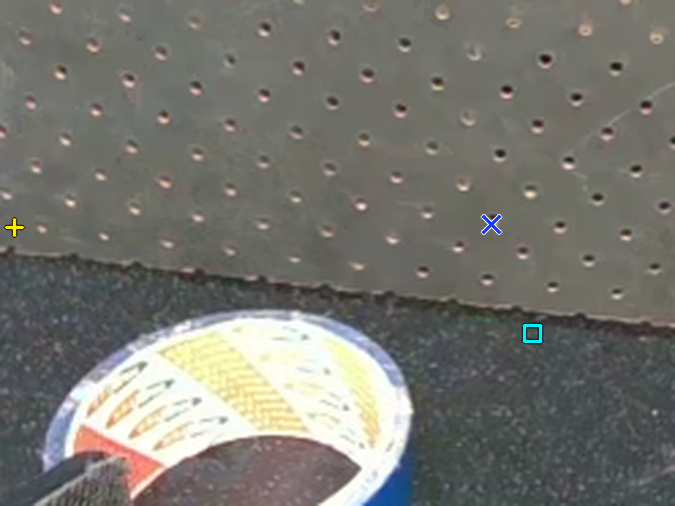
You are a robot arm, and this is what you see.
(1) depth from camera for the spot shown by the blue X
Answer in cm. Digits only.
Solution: 34.5
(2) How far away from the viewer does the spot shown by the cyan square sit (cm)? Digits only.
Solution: 34.7
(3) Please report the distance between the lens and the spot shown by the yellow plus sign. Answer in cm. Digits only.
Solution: 39.9
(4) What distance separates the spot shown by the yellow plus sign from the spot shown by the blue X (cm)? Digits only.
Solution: 19.5
